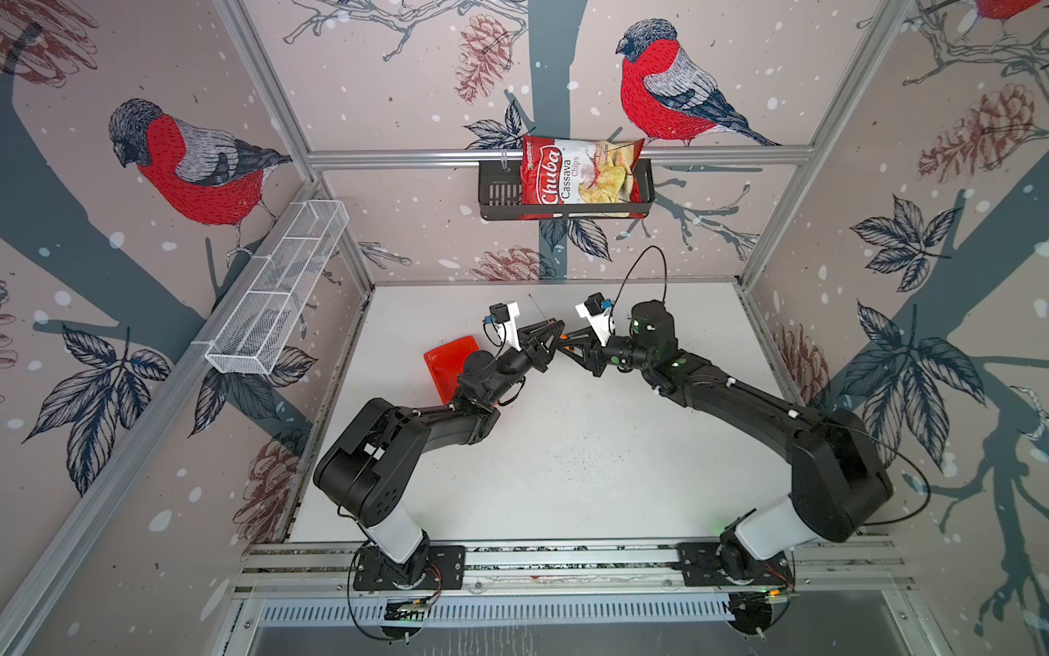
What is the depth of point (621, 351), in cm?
71.8
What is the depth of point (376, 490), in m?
0.454
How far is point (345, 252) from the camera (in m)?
1.151
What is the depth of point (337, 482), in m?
0.469
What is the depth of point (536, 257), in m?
1.218
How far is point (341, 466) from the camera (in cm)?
47.7
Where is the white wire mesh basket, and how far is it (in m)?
(286, 277), 0.815 m
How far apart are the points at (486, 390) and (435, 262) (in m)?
0.657
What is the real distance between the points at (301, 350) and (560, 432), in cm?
64.8
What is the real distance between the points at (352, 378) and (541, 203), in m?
0.661
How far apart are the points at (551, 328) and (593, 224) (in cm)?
49.2
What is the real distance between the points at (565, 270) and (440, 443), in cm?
77.8
